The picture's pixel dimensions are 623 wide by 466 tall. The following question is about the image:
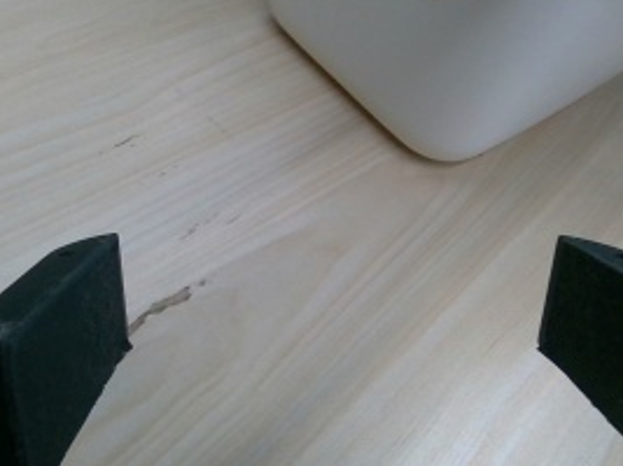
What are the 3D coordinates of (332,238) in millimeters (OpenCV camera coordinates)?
(9, 3, 234)

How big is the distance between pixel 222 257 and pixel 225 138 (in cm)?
7.0

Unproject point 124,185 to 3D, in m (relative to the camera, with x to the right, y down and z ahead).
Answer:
(-0.084, -0.022, 0.224)

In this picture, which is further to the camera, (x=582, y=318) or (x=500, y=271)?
(x=500, y=271)

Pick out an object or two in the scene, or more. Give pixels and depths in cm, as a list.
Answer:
- white bin (481, 43): 21.0 cm

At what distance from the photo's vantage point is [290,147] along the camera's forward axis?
26.0cm

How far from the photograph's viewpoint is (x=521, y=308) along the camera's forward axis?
237 mm

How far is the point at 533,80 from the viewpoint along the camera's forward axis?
23.4cm

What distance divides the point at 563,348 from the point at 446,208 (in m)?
0.172

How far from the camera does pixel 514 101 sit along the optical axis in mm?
243

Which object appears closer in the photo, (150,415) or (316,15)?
(150,415)

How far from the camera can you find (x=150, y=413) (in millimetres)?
174

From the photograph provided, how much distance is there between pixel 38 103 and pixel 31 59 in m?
0.033

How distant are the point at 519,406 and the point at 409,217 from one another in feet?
0.315

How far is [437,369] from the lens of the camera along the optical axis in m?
0.210

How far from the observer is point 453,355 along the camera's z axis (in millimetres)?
215

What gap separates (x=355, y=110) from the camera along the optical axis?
0.288m

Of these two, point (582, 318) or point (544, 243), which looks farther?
point (544, 243)
